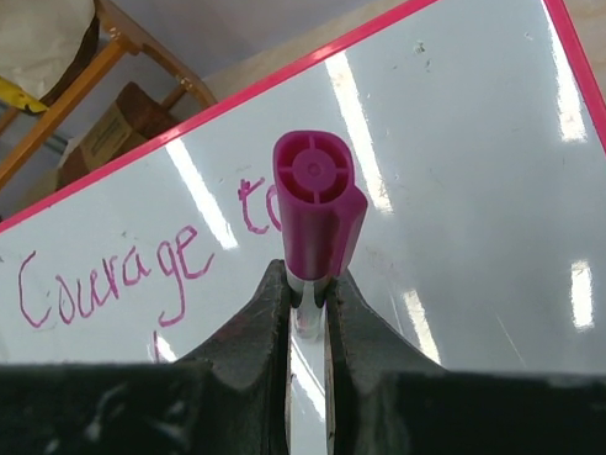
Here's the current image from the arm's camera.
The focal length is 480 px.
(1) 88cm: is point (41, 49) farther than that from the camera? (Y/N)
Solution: N
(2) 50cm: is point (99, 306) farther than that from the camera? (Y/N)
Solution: N
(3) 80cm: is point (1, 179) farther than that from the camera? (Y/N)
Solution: N
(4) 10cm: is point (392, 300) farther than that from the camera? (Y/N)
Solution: Y
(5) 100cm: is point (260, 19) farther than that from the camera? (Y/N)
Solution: N
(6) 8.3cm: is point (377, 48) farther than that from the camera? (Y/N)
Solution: Y
